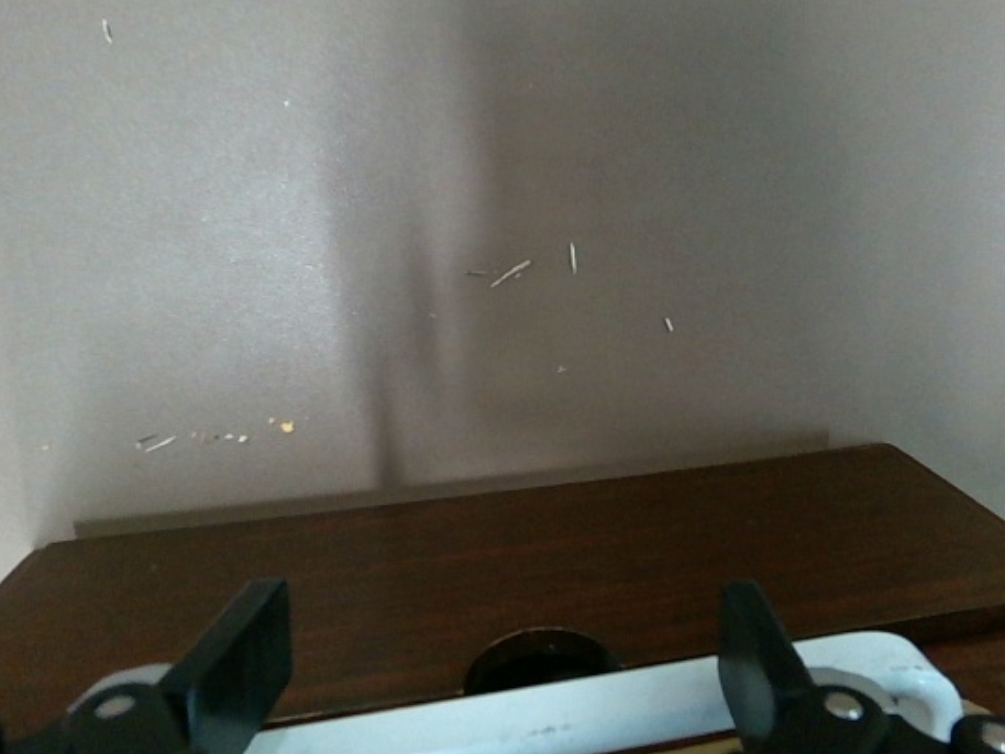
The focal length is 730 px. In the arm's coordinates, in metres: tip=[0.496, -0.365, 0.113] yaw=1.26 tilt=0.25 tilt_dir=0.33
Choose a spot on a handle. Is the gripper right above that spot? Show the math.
Handle: pixel (562, 721)
Where the gripper would land: (503, 600)
Offset right in the picture ≈ 0.008 m
Offset up in the picture ≈ -0.002 m
Picture right, in the arm's axes = (cos(yaw), sin(yaw)) = (cos(1.26), sin(1.26)) = (0.306, 0.952)
Picture up, in the arm's axes = (-sin(yaw), cos(yaw)) = (-0.952, 0.306)
Move = offset right × picture right + offset up × picture up = 0.008 × (0.306, 0.952) + (-0.002) × (-0.952, 0.306) = (0.004, 0.007) m
New position = tip + move = (0.496, -0.365) + (0.004, 0.007) = (0.500, -0.358) m
Distance to move = √(0.004² + 0.007²) = 0.008 m
Lined up (within 0.02 m)? 0.008 < 0.02, so yes
